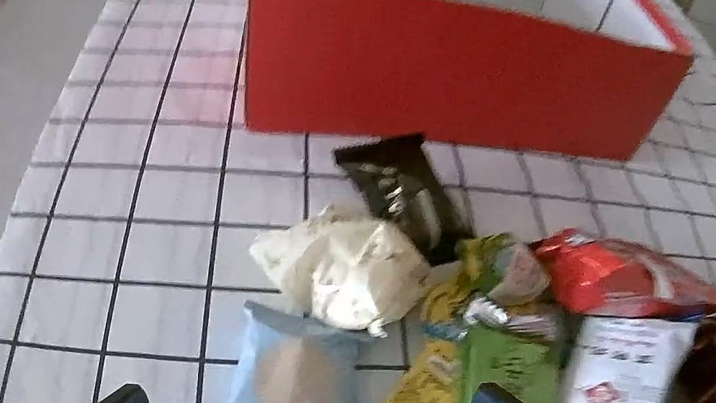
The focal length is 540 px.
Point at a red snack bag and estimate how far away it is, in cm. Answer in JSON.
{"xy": [597, 274], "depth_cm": 21.0}
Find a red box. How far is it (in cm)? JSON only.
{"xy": [443, 14], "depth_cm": 24.3}
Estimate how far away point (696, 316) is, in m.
0.20
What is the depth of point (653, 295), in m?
0.20
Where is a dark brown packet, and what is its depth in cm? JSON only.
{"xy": [394, 177], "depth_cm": 27.1}
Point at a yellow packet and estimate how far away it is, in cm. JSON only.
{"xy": [422, 400], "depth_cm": 22.7}
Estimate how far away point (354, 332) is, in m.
0.23
